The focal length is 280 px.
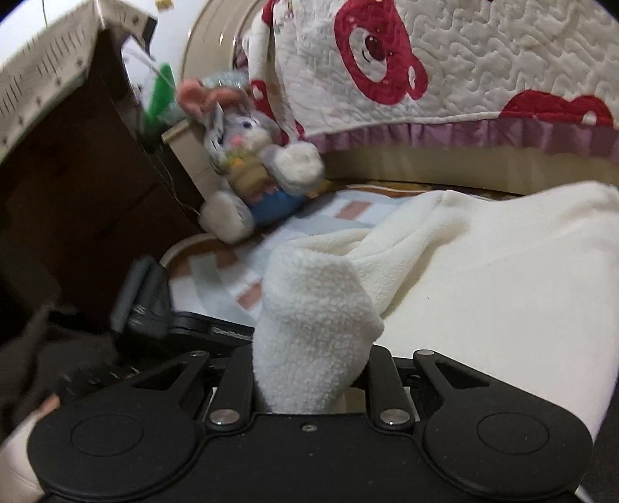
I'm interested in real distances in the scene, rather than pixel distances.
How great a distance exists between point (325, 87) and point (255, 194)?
0.980ft

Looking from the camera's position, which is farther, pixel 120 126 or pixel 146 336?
pixel 120 126

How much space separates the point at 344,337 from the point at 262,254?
22.23 inches

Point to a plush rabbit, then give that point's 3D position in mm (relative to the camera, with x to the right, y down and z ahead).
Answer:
(252, 170), at (-125, -217, 617)

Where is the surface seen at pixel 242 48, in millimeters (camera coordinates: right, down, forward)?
(-219, -734, 748)

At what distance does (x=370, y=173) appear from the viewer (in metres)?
0.65

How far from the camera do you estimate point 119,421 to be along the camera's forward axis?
0.155 feet

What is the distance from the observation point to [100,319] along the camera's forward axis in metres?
0.53

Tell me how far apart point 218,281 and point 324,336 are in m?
0.57

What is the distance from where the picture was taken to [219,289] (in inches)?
23.45

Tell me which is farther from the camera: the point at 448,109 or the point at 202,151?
the point at 202,151

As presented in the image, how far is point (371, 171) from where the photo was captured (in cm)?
63.8

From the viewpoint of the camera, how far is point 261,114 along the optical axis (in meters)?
0.69

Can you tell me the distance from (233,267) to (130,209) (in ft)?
0.88

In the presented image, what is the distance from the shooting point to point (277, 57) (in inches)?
22.41

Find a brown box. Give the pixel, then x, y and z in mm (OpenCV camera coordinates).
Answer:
(77,201), at (-480, -136, 450)

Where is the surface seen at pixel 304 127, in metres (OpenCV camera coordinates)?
(-0.007, -0.321, 0.609)

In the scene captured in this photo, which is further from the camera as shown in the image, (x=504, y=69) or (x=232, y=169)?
(x=232, y=169)

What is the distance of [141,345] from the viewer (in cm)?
18.7
